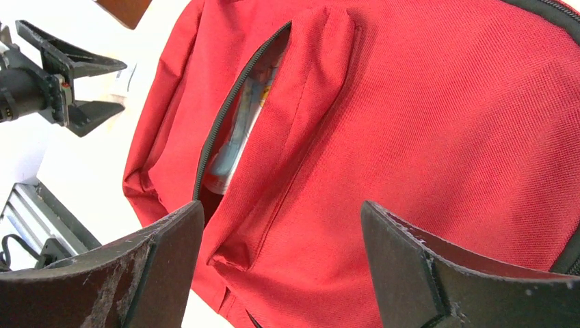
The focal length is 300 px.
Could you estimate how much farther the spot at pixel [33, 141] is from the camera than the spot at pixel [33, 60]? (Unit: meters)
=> 0.24
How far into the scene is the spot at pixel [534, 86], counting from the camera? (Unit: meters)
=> 0.16
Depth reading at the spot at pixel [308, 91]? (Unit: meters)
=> 0.22
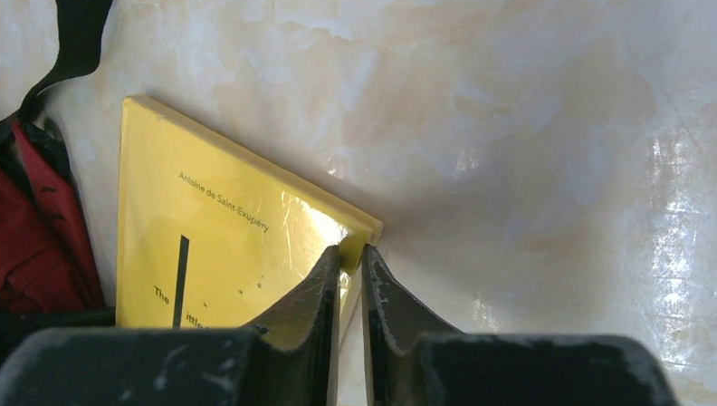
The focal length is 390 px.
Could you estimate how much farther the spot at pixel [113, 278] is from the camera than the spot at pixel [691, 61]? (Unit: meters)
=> 0.18
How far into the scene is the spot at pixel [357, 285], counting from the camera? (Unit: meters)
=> 0.16
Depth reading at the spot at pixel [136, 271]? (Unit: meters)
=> 0.23
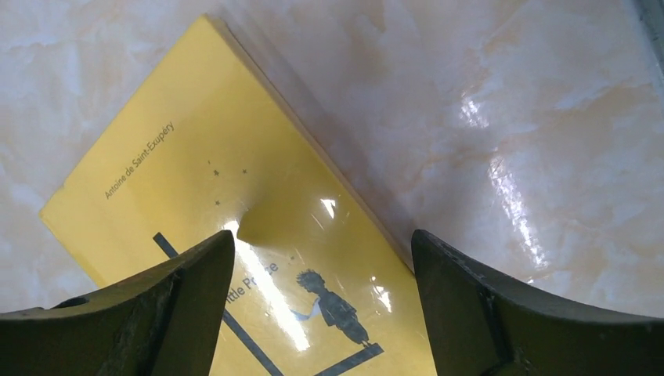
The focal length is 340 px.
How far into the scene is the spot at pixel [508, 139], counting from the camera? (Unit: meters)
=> 0.13
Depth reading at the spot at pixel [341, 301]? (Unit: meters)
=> 0.15
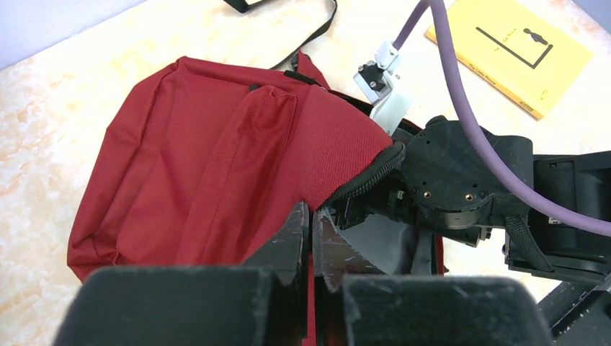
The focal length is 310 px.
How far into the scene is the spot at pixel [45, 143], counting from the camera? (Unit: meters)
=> 0.44
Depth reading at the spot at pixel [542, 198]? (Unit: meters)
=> 0.16
